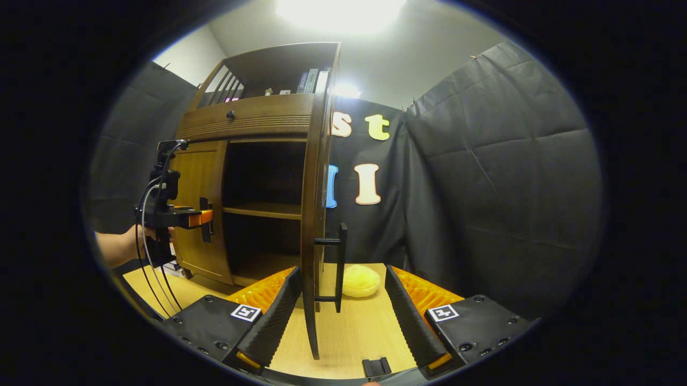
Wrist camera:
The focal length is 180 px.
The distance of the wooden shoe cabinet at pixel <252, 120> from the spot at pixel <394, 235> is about 110.1 cm.
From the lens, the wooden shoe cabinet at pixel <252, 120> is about 38.1 cm away.
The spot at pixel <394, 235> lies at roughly 113.5 cm from the camera.
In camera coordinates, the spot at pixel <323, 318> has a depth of 41.7 cm.
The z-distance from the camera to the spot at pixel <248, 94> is 71.6 cm.
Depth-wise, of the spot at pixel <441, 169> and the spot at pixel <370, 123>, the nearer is the spot at pixel <441, 169>.
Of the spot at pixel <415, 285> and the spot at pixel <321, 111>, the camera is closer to the spot at pixel <415, 285>.
